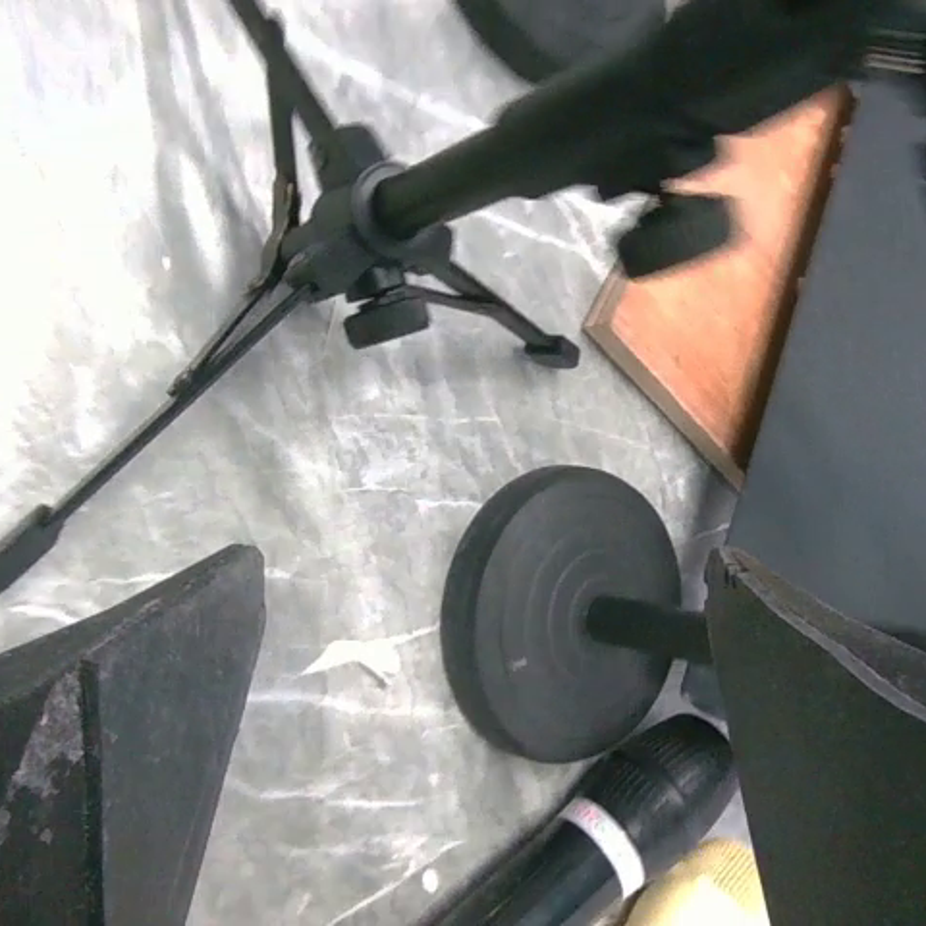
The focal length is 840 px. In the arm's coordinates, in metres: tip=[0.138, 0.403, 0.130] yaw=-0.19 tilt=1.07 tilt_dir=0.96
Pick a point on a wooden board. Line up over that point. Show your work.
Wooden board: pixel (687, 326)
Spot straight below the gripper: (251, 543)
Error right in the image: about 0.178 m
Error up in the image: about 0.086 m
Image right, in the arm's axes = (cos(yaw), sin(yaw)) = (cos(-0.19), sin(-0.19)) = (0.982, -0.189)
Image up, in the arm's axes = (-sin(yaw), cos(yaw)) = (0.189, 0.982)
Move = error right * image right + error up * image up = 0.178 * (0.982, -0.189) + 0.086 * (0.189, 0.982) = (0.191, 0.051) m
Goal = tip + move = (0.138, 0.403) + (0.191, 0.051) = (0.329, 0.454) m
Length of the move = sqrt(0.191^2 + 0.051^2) = 0.198 m
Lined up before the move (within 0.02 m)? 0.198 >= 0.02, so no
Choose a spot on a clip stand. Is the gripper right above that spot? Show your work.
Clip stand: pixel (336, 255)
Spot straight below the gripper: (251, 543)
Error right in the image: about -0.003 m
Error up in the image: about 0.070 m
Image right, in the arm's axes = (cos(yaw), sin(yaw)) = (cos(-0.19), sin(-0.19)) = (0.982, -0.189)
Image up, in the arm's axes = (-sin(yaw), cos(yaw)) = (0.189, 0.982)
Move = error right * image right + error up * image up = -0.003 * (0.982, -0.189) + 0.070 * (0.189, 0.982) = (0.010, 0.069) m
Goal = tip + move = (0.138, 0.403) + (0.010, 0.069) = (0.148, 0.472) m
Length of the move = sqrt(0.010^2 + 0.069^2) = 0.070 m
Lined up (within 0.02 m)? 0.070 >= 0.02, so no
